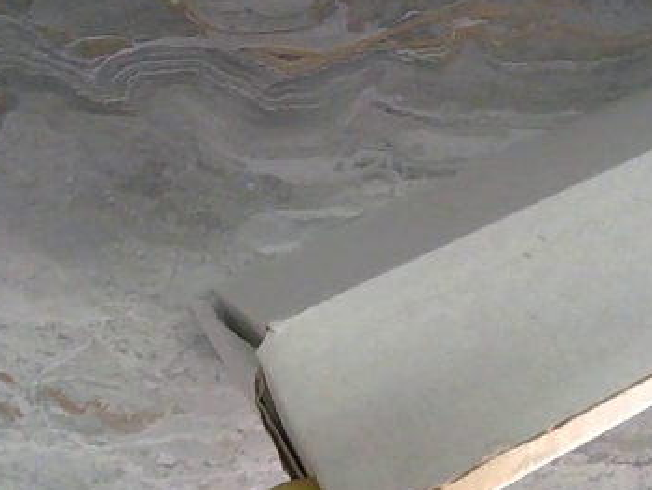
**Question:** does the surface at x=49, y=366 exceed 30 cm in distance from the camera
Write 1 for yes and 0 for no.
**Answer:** 0

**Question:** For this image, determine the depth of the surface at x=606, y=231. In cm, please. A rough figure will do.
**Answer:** 10 cm

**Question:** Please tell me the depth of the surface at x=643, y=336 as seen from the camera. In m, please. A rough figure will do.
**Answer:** 0.09 m

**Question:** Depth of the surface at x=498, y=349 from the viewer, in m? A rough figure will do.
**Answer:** 0.09 m

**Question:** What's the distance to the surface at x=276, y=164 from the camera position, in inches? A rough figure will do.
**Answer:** 9 in

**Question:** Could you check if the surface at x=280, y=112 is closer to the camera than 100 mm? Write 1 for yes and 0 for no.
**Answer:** 0

